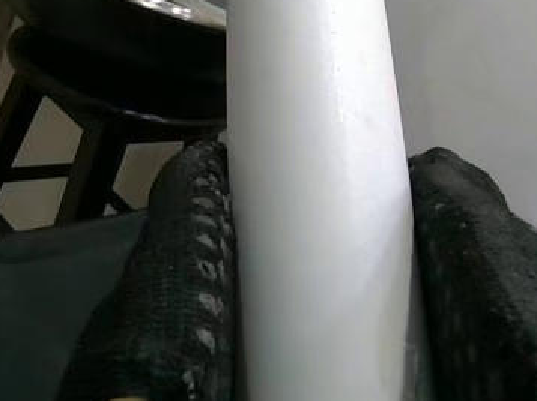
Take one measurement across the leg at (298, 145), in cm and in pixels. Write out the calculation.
True span: about 2.4 cm
Endpoints: (227, 148), (403, 142)
Apparent span = sqrt((403 - 227)^2 + (148 - 142)^2) = 176 px
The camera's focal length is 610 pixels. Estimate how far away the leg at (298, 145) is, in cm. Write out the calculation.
Distance from the camera = focal length * true span / apparent span = 610 * 2.4 / 176 = 8.3 cm
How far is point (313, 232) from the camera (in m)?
0.074
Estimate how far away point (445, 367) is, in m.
0.065
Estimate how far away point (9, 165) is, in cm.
73.7
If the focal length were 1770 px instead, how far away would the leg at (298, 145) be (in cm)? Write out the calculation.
Distance from the camera = focal length * true span / apparent span = 1770 * 2.4 / 176 = 24.1 cm
